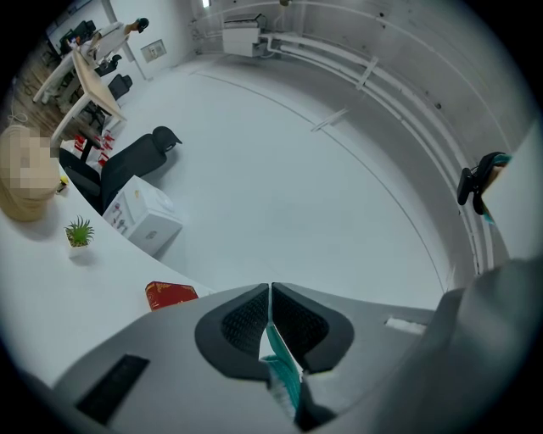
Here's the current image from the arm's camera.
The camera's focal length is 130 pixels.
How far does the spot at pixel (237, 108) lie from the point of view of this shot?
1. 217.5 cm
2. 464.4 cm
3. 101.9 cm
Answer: 3
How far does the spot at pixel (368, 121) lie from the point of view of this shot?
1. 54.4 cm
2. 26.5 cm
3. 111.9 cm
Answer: 3
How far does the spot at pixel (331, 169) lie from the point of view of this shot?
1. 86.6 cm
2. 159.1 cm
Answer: 1
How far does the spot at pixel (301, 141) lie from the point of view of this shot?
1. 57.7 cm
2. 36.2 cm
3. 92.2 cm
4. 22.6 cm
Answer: 3
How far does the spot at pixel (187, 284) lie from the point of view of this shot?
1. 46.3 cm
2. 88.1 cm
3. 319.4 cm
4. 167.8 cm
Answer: 1
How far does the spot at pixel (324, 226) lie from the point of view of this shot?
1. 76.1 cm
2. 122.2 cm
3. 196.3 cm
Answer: 1
